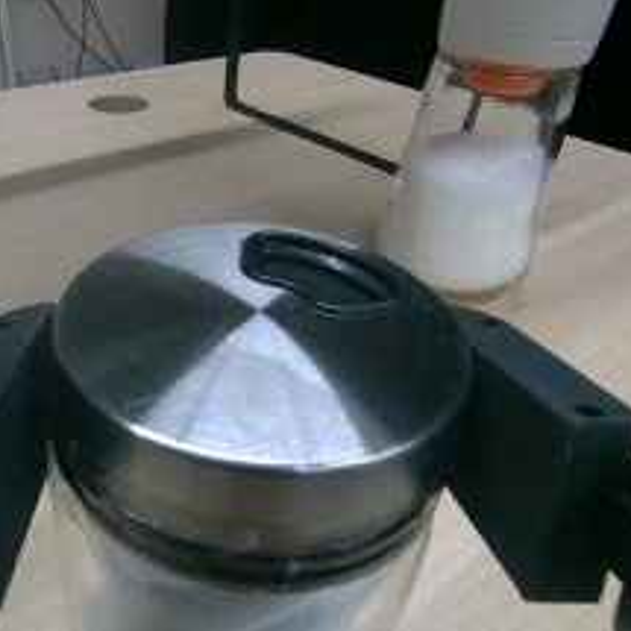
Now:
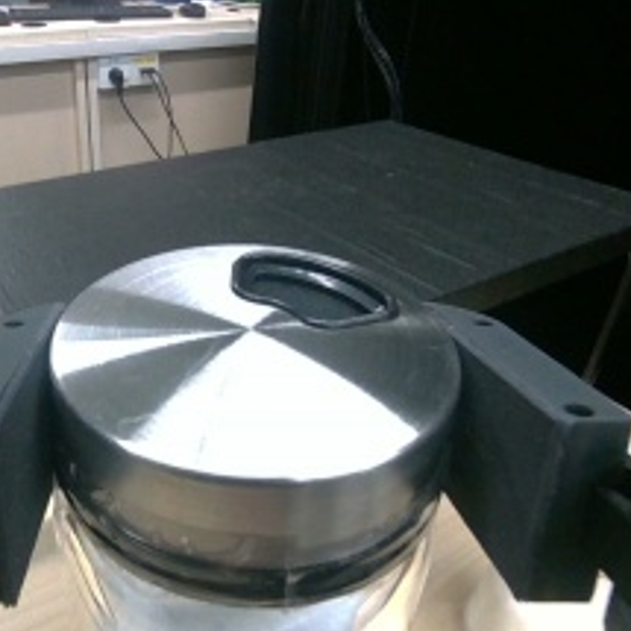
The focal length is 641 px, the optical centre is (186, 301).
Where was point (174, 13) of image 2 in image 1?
out of view
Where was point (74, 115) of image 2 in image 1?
out of view
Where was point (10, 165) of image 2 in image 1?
out of view
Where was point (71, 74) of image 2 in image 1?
out of view
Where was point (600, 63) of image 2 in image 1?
out of view
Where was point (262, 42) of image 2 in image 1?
out of view
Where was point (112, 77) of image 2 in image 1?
out of view
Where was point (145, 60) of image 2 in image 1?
out of view
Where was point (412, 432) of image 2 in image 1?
on the gripper
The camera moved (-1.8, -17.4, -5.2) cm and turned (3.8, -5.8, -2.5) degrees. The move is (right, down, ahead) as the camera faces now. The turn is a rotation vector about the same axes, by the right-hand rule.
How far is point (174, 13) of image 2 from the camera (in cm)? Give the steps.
In image 1: out of view, so can't triangulate
Estimated depth ≈ 179.7 cm
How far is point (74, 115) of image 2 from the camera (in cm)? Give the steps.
In image 1: out of view, so can't triangulate
Estimated depth ≈ 162.7 cm
